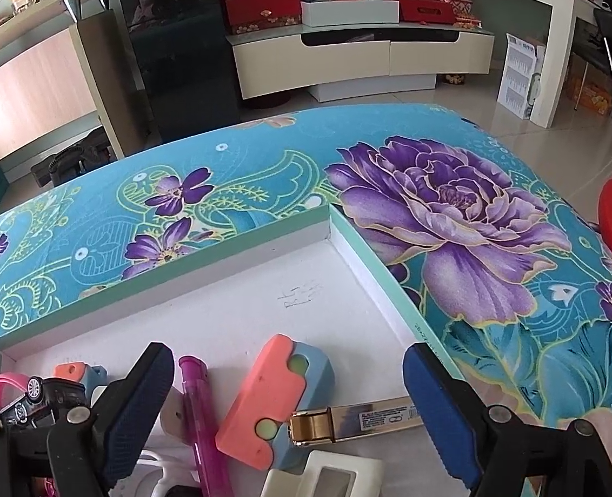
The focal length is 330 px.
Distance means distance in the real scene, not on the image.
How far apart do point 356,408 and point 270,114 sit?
4.423ft

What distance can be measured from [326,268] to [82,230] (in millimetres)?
235

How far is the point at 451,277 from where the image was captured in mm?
209

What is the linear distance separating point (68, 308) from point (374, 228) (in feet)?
0.75

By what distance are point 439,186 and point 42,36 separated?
1669 mm

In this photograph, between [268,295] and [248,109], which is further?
[248,109]

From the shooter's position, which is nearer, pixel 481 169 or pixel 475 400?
pixel 475 400

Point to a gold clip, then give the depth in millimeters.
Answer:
(353, 421), 125 millimeters

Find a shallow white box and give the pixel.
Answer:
(191,273)

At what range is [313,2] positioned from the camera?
102.7 centimetres

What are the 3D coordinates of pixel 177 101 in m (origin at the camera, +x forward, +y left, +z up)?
(1.065, 0.465, 0.543)

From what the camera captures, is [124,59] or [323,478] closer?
[323,478]

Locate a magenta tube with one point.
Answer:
(204, 432)

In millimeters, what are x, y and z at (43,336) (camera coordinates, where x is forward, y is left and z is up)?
(184, 196, -65)

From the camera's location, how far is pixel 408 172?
11.16 inches

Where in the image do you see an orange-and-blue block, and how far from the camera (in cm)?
[271, 405], 14.5 cm

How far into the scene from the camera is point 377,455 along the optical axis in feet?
0.46

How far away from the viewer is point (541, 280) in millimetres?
195

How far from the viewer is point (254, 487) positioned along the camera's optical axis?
13.2cm

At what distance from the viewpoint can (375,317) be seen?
19.6 cm

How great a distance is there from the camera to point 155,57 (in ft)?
3.02
